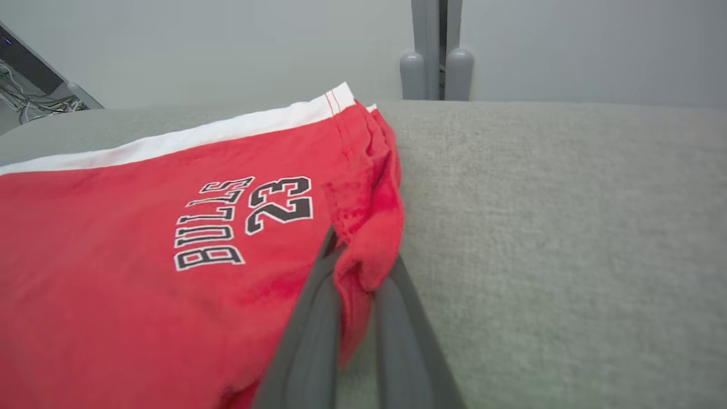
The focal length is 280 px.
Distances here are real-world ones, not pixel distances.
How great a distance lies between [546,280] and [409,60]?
0.381 metres

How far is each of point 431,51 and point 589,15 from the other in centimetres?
18.7

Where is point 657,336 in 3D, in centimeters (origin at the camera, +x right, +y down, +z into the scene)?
(10.9, 5.0, 9.6)

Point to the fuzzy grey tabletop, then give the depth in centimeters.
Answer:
[568, 226], 12.7 centimeters

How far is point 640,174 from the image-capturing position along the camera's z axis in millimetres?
140

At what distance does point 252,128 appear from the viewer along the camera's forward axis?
218 millimetres

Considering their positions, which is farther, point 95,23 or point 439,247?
point 95,23

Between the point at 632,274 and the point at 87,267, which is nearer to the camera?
the point at 632,274

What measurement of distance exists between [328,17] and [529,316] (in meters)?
0.433

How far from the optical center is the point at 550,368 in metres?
0.096

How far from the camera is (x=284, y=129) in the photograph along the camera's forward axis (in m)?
0.213

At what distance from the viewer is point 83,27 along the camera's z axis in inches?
20.30

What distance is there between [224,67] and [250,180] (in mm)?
453

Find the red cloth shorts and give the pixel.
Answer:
(142, 307)

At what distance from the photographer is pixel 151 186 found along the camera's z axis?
0.194 meters

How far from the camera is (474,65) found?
1.312 ft

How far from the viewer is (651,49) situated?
0.317 metres

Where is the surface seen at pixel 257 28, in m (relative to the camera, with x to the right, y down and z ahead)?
(-0.164, -0.272, 0.433)

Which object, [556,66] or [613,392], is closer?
[613,392]
